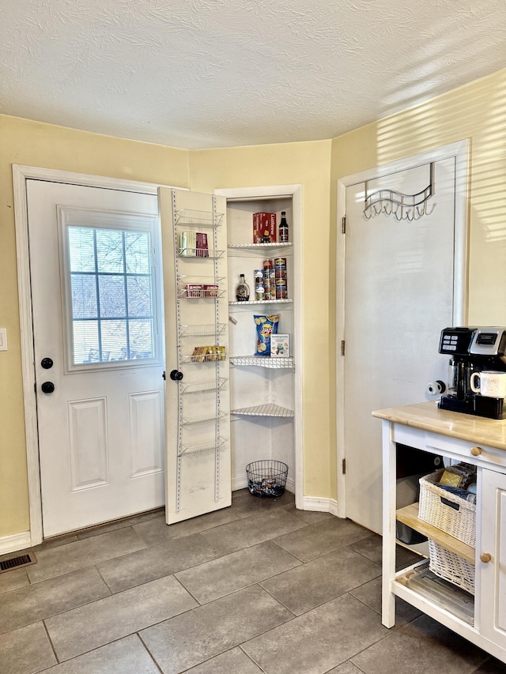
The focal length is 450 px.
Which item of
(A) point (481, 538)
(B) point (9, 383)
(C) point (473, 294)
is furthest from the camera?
(B) point (9, 383)

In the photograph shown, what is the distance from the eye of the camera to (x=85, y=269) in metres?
2.72

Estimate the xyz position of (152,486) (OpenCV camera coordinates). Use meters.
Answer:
(-0.68, 1.01, 3.05)

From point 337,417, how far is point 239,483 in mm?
1003

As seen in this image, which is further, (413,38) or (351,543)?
(351,543)

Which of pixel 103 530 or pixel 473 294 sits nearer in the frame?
pixel 473 294

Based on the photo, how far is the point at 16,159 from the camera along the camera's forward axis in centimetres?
249

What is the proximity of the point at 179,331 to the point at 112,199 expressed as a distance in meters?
0.92

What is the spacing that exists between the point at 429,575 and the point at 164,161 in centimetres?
278

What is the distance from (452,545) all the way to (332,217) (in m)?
1.97

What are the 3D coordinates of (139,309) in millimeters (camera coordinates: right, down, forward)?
(-739, -180, 2932)

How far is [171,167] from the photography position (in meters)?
3.02

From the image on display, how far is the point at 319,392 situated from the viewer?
2.97m

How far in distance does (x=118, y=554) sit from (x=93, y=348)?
3.92ft

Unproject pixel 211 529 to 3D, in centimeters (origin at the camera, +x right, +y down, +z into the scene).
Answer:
(-26, 119, 279)

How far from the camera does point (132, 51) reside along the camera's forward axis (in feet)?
5.94

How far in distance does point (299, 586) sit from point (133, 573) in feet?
2.81

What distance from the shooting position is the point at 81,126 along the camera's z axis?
2.60 metres

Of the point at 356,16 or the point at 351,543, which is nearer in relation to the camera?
the point at 356,16

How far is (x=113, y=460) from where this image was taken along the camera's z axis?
288cm

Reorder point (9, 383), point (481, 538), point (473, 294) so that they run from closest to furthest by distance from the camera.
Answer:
1. point (481, 538)
2. point (473, 294)
3. point (9, 383)

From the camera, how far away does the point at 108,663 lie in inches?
68.2

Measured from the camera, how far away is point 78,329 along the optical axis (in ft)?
8.93
